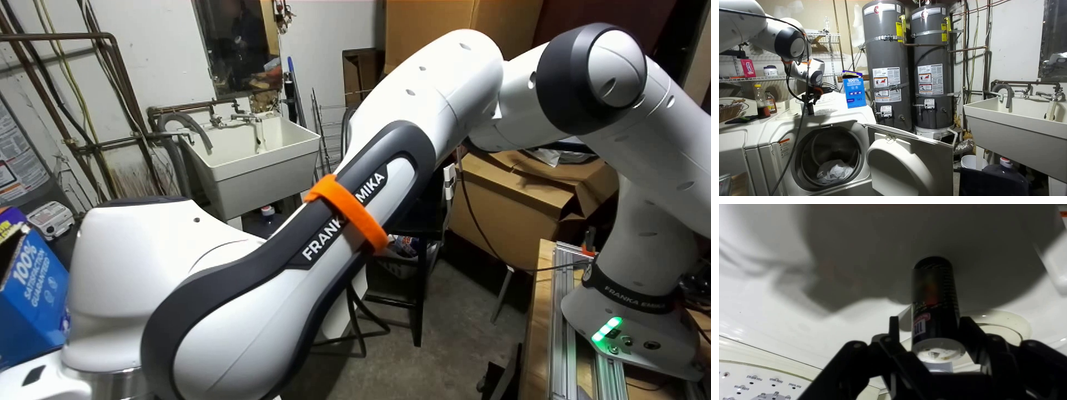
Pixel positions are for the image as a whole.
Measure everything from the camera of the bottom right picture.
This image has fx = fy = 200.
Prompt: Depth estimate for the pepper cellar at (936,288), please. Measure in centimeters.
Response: approximately 17.6 cm

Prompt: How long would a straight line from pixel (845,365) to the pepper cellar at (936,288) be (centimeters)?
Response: approximately 10.9 cm

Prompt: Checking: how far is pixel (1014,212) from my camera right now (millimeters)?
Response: approximately 164 mm

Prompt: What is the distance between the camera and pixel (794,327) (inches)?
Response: approximately 12.4 in

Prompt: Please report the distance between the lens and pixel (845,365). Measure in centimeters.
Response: approximately 9.8 cm

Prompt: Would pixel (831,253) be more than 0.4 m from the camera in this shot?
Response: no

